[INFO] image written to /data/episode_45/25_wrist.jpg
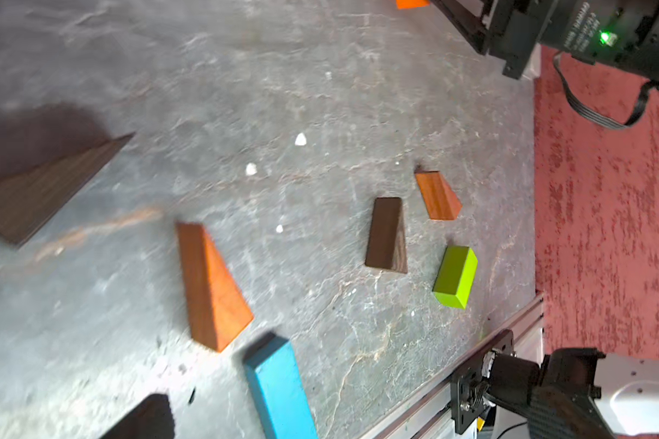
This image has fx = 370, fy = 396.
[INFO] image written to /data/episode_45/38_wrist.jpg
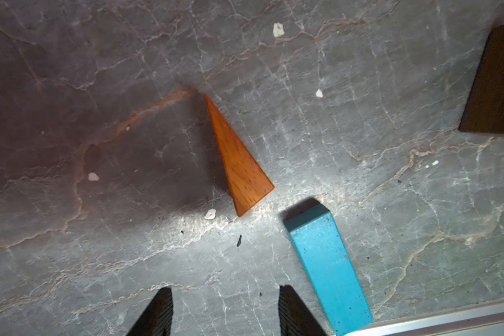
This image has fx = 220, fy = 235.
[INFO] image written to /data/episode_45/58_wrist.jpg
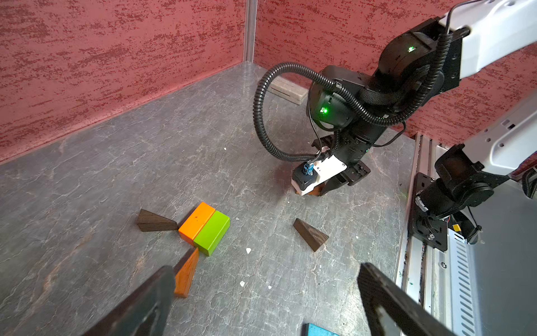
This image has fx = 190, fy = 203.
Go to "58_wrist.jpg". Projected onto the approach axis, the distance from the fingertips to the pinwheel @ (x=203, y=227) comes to 7 in.
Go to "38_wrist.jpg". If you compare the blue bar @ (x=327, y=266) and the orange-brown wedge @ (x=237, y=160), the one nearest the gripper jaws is the orange-brown wedge.
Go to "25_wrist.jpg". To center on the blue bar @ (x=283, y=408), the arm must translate left.
